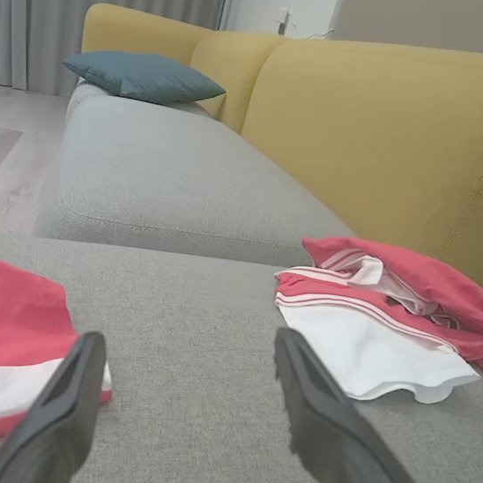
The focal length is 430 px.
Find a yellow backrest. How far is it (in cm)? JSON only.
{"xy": [463, 149], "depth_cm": 64.3}
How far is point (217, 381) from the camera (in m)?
0.284
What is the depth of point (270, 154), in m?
1.324
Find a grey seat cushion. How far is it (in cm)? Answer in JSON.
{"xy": [161, 184], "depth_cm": 70.2}
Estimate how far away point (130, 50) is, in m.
2.547
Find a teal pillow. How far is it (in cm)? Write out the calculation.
Position in the image: (145, 77)
Edge pixels: (64, 60), (223, 92)
Size in the image = √((223 − 64)² + (92 − 60)²) = 162 px
Physical size ≈ 64.7 cm
Distance = focal length × physical size / size in the image = 430 × 64.7 / 162 = 171.7 cm
